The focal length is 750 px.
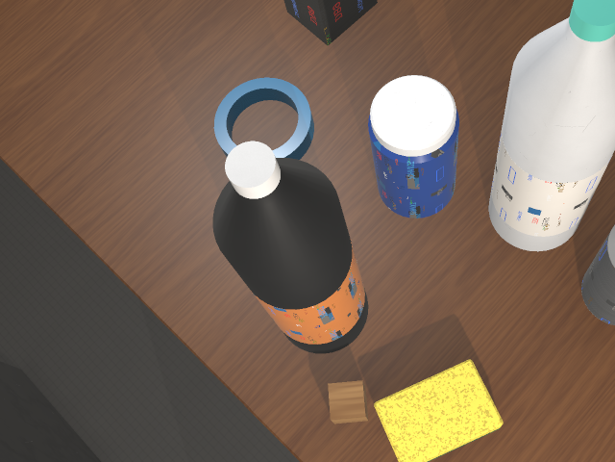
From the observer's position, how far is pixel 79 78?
0.87 m

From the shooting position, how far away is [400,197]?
2.295 ft

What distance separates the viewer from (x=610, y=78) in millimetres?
473

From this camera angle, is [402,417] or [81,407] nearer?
[402,417]

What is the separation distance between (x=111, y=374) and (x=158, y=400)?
111mm

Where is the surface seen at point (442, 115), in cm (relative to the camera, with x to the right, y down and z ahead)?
(11.1, -9.4, 61.6)

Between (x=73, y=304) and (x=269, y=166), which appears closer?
(x=269, y=166)

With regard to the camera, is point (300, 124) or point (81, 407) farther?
point (81, 407)

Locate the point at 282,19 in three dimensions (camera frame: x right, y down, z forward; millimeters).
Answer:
(-29, -239, 856)

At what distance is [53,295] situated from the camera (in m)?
1.58

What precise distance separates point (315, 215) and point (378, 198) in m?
0.28

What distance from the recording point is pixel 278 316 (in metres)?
0.60

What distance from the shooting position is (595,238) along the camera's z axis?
0.71 metres

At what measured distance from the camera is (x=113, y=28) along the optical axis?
88.7 centimetres

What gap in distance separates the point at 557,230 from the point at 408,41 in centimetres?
28.1

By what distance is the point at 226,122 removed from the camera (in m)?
0.79

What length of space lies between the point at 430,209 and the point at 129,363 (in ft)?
3.13
